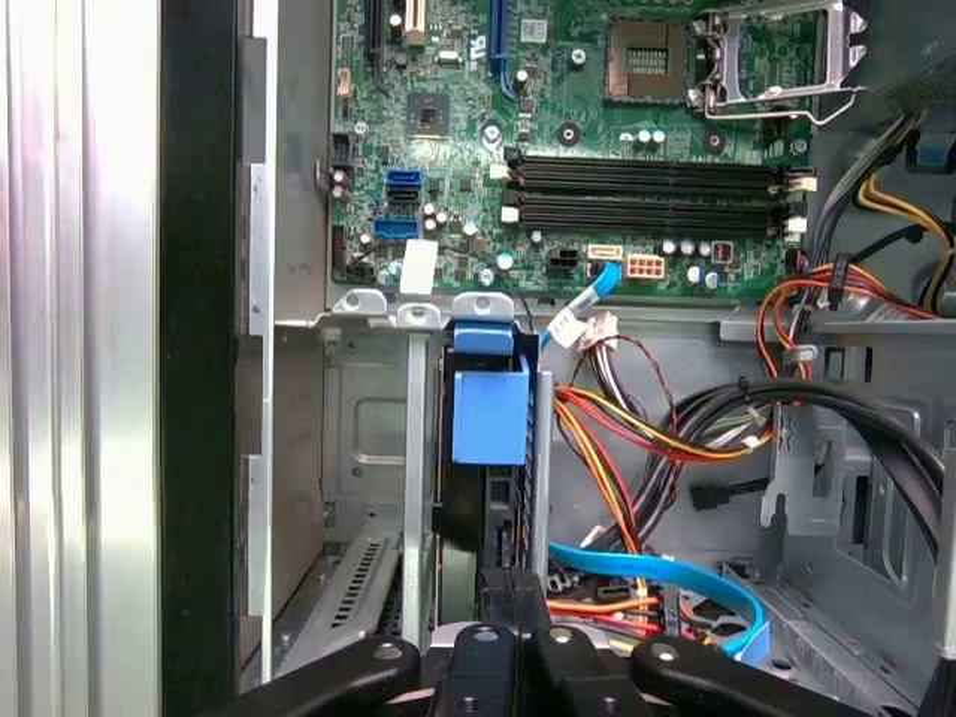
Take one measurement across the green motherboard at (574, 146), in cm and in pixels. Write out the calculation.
Real size ≈ 24.3 cm
Edges: (333, 139), (811, 153)
Apparent size = √((811 - 333)² + (153 - 139)²) = 478 px
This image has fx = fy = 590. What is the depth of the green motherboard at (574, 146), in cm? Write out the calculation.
Distance = focal length · real size / apparent size = 590 · 24.3 / 478 = 30.0 cm
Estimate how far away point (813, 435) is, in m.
0.267
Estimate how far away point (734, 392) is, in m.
0.270
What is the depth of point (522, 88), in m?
0.295
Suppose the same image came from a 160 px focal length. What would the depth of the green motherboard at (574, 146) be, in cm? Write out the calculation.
Distance = focal length · real size / apparent size = 160 · 24.3 / 478 = 8.1 cm
